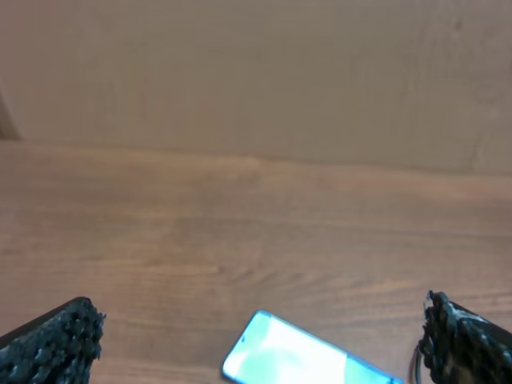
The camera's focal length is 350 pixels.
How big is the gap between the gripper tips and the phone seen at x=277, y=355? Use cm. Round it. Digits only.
27

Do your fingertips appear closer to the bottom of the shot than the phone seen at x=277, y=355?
no

